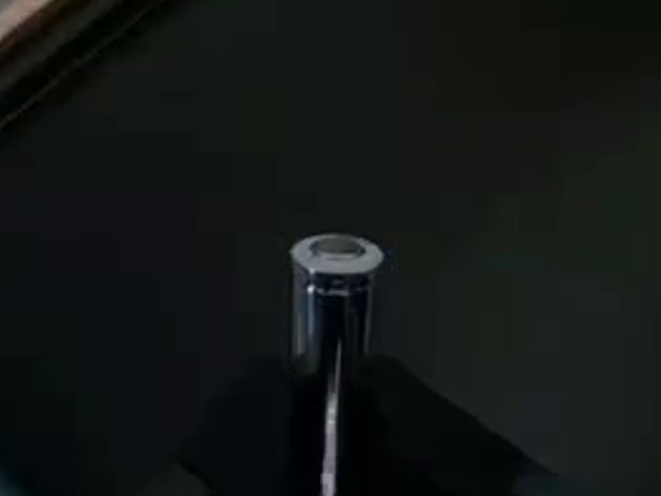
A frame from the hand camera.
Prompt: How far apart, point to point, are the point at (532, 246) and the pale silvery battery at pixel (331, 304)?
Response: roughly 24.8 centimeters

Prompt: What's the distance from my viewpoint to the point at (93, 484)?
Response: About 29.3 centimeters from the camera.

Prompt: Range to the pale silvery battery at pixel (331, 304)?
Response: 9.2 centimeters.

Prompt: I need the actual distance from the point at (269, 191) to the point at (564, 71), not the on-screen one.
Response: I get 13.2 centimeters.

